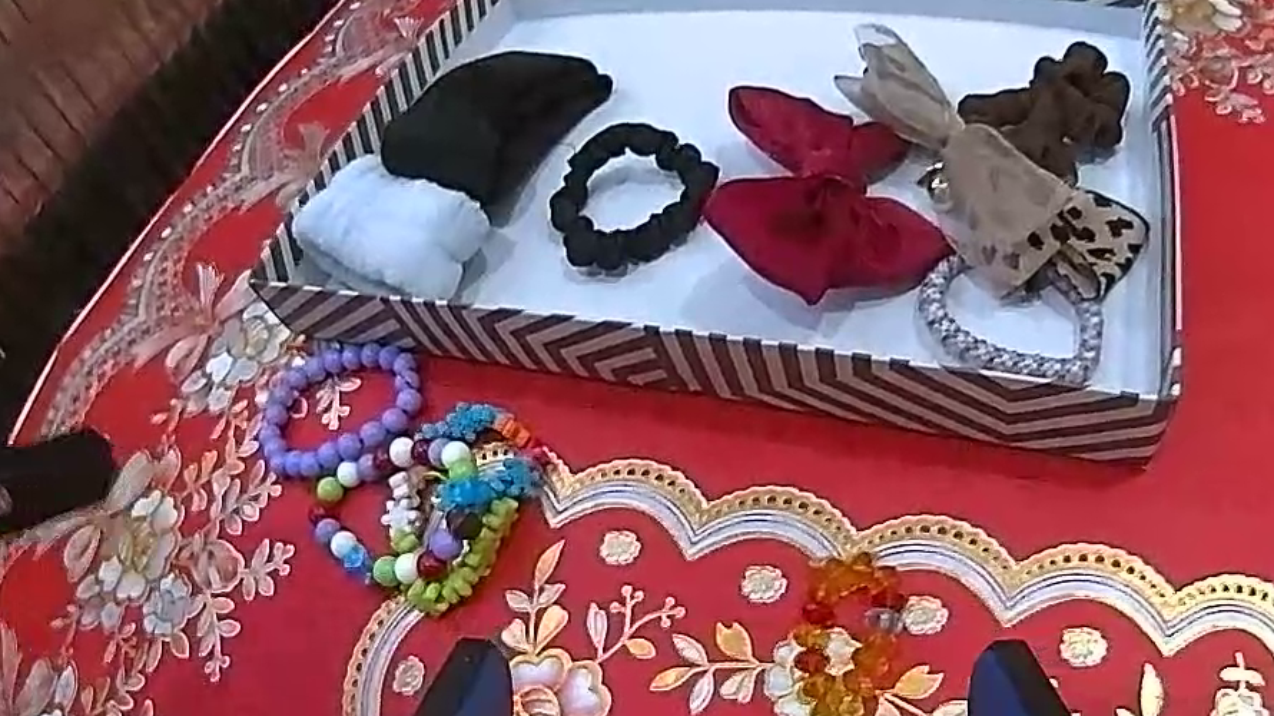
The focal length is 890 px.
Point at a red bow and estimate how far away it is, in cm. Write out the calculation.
Position in the image: (809, 234)
Endpoints: (746, 179), (948, 252)
Span in the image = sqrt((948 - 746)^2 + (252 - 179)^2) = 215 px
True span ≈ 6.9 cm
Distance = focal length * true span / span in the image = 890 * 6.9 / 215 = 28.6 cm
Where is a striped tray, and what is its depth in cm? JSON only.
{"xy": [1112, 427], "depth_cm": 22.2}
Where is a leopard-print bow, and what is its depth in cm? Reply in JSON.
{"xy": [1024, 219], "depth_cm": 25.3}
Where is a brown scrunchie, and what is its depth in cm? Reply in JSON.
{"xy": [1072, 103], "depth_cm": 28.3}
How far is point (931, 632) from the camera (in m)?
0.226
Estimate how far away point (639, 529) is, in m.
0.260
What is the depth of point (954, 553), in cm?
23.6
